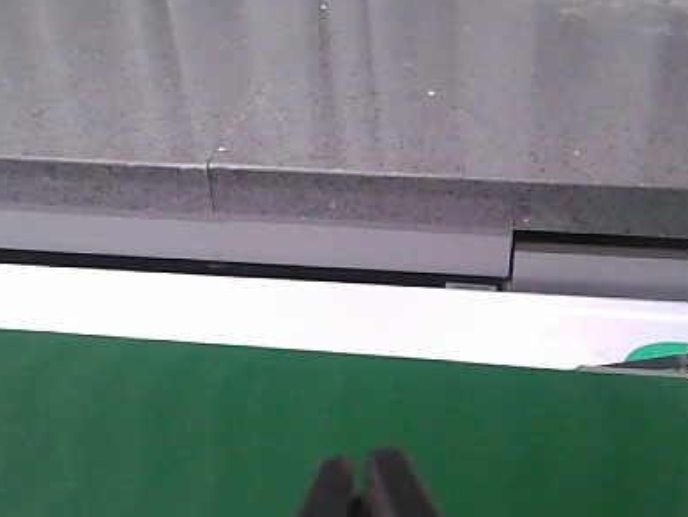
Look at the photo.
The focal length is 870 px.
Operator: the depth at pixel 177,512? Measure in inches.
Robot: about 14.9 inches
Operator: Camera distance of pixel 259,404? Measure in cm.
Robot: about 43.8 centimeters
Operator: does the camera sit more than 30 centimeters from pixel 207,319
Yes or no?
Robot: yes
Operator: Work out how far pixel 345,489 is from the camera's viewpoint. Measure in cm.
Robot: about 10.0 centimeters
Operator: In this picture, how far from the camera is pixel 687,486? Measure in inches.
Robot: about 15.1 inches
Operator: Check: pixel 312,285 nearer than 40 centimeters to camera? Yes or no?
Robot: no
